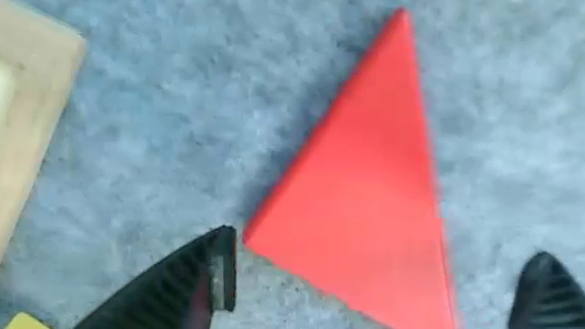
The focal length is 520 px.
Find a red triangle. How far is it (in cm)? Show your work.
Position in the image: (349, 222)
Endpoints: (256, 214), (433, 186)
Span in pixels = sqrt((433 - 256)^2 + (214 - 186)^2) = 179 px
Real span: about 4.5 cm
Distance from the camera = focal length * real span / span in pixels = 520 * 4.5 / 179 = 13.1 cm
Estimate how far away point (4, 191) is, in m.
0.124
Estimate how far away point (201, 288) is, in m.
0.104
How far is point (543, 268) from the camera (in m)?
0.101
